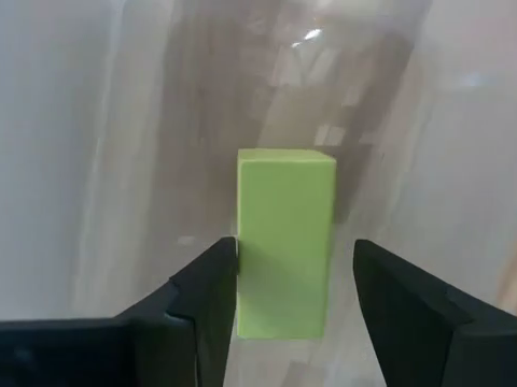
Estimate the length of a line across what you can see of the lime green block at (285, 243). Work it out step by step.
Actual span ~ 2.7 cm
Endpoints: (239, 243), (330, 244)
Span in the image = sqrt((330 - 239)**2 + (244 - 243)**2) = 91 px
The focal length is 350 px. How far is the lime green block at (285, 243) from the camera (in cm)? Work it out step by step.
Depth = focal length * actual span / span in the image = 350 * 2.7 / 91 = 10.4 cm
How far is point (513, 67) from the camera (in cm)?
13.4
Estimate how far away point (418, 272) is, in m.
0.080
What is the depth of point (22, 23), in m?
0.127
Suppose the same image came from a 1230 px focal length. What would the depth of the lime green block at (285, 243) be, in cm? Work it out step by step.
Depth = focal length * actual span / span in the image = 1230 * 2.7 / 91 = 36.5 cm
